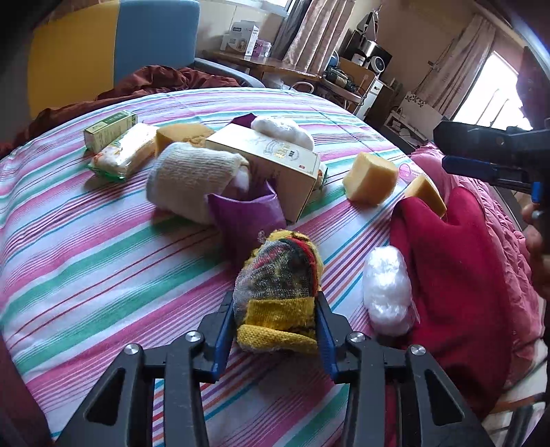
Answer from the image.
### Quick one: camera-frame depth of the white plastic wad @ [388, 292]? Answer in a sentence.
The camera is 0.132 metres from the white plastic wad @ [388, 292].

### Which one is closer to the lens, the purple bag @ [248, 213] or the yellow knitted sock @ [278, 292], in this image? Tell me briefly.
Should be the yellow knitted sock.

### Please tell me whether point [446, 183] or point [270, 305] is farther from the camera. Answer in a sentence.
Point [446, 183], it's more distant.

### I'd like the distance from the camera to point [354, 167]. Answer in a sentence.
It's roughly 0.235 metres from the lens.

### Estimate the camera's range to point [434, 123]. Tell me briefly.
Close to 1.676 metres.

